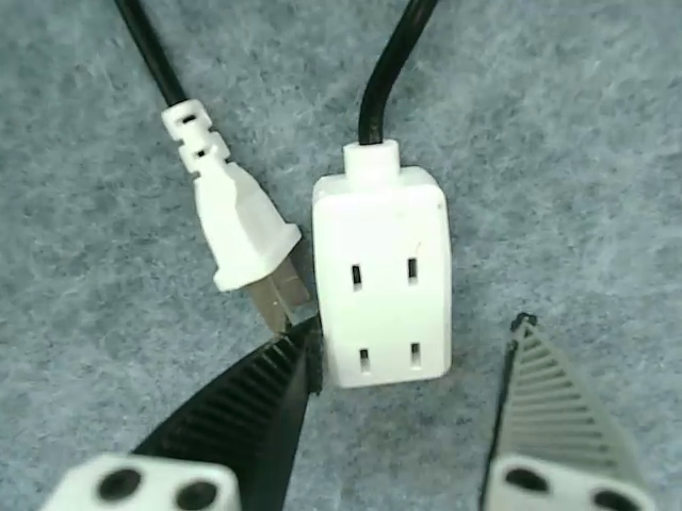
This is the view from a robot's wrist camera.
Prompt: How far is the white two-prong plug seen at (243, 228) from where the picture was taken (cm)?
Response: It's roughly 9.9 centimetres from the lens.

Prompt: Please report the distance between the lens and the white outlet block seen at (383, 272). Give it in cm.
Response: 10.4 centimetres or so.

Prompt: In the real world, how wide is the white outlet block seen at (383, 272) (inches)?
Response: 1.2 inches, roughly.

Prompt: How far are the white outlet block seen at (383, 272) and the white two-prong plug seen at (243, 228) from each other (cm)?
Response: Estimated: 3.1 centimetres.

